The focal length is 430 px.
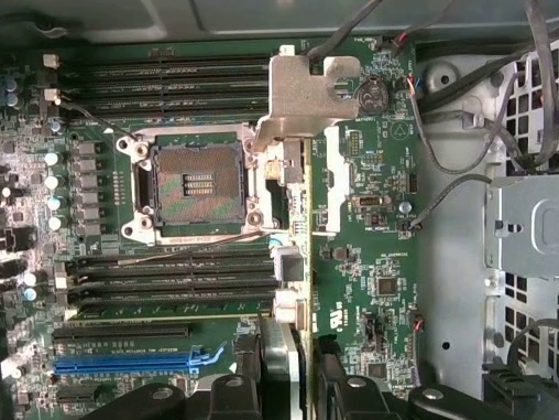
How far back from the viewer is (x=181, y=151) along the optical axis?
27.7 centimetres

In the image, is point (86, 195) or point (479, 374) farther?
point (479, 374)

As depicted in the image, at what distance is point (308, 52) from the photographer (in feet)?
0.890

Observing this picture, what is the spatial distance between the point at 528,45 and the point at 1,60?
0.342 metres

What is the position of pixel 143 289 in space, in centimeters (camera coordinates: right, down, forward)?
(-8.9, 5.2, 27.9)

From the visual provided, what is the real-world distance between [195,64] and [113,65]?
2.04 inches

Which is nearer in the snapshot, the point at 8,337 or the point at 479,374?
the point at 8,337

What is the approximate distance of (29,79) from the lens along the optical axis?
0.272 meters

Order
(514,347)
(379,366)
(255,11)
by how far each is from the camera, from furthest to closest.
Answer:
(379,366) → (514,347) → (255,11)

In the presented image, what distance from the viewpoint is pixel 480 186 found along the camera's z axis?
306 millimetres

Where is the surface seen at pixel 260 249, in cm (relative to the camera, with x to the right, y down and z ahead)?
(-1.3, 2.6, 28.2)

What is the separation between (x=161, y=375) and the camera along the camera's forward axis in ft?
0.937

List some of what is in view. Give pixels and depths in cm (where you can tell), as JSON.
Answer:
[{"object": "card", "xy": [285, 281]}, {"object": "motherboard", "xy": [352, 226], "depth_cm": 28.6}]

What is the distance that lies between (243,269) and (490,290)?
0.175 metres

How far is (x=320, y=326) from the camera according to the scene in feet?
0.951

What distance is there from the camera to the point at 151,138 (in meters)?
0.276

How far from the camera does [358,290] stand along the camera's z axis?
0.950 feet

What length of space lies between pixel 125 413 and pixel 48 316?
0.748ft
